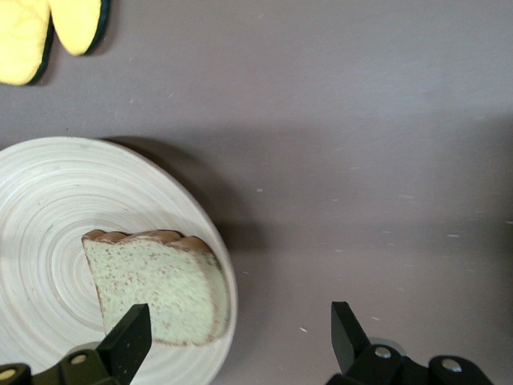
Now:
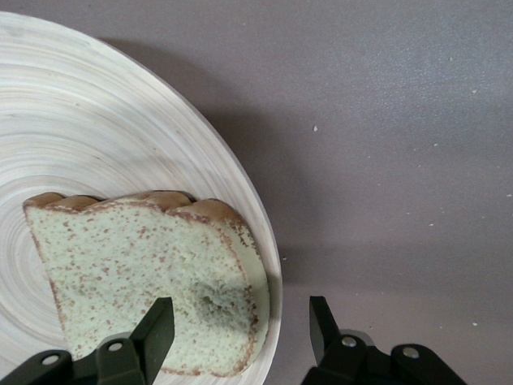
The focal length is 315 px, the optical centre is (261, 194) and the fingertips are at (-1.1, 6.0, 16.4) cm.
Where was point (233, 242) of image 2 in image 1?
[202, 262]
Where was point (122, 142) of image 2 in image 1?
[141, 201]
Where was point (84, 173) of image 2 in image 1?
[117, 218]
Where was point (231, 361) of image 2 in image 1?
[205, 335]
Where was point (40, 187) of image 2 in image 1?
[91, 226]
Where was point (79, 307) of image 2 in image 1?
[113, 302]
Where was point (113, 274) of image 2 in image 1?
[134, 281]
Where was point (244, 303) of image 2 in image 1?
[210, 298]
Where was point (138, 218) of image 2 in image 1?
[149, 248]
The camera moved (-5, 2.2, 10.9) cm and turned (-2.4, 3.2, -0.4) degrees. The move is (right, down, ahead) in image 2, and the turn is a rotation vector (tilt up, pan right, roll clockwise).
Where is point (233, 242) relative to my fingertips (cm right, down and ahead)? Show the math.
Match in image 1: (202, 262)
Lens distortion: small
Without the rotation = (202, 262) rotated by (2.4, -3.2, 0.4) degrees = (184, 249)
Disparity in x = 184 − 233 = -49 px
Pixels from centre = 184 − 261 = -77 px
Depth = (focal length × move right − pixels from centre × move ahead) ÷ disparity = (315 × (-5) − (-77) × 10.9) ÷ (-49) = (-1575 − (-839.3)) ÷ (-49) = -735.7 ÷ (-49) = 15.0 cm
Right of the camera = (x − centre x) × depth ÷ focal length = (233 − 261) × 15.0 ÷ 315 = -1.3 cm
Down from the camera = (y − centre y) × depth ÷ focal length = (242 − 194) × 15.0 ÷ 315 = 2.3 cm
From the fingertips = (right, down, depth) − fingertips = (-1.3, 2.3, 15.0) − (-1.1, 6.0, 16.4) = (-0.2, -3.7, -1.4) cm
Would closing now pinch that exact spot? no
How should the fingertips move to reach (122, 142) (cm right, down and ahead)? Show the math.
Match in image 1: (141, 201)
Lens distortion: small
Without the rotation = (141, 201) rotated by (2.4, -3.2, 0.4) degrees = (120, 187)
Disparity in y = 187 − 142 = 45 px
Pixels from centre = 187 − 194 = -7 px
Depth = (focal length × move down − pixels from centre × move ahead) ÷ disparity = (315 × 2.2 − (-7) × 10.9) ÷ 45 = (693 − (-76.3)) ÷ 45 = 769.3 ÷ 45 = 17.1 cm
Right of the camera = (x − centre x) × depth ÷ focal length = (122 − 261) × 17.1 ÷ 315 = -7.5 cm
Down from the camera = (y − centre y) × depth ÷ focal length = (142 − 194) × 17.1 ÷ 315 = -2.8 cm
From the fingertips = (right, down, depth) − fingertips = (-7.5, -2.8, 17.1) − (-1.1, 6.0, 16.4) = (-6.4, -8.8, 0.7) cm
Would closing now pinch that exact spot? no
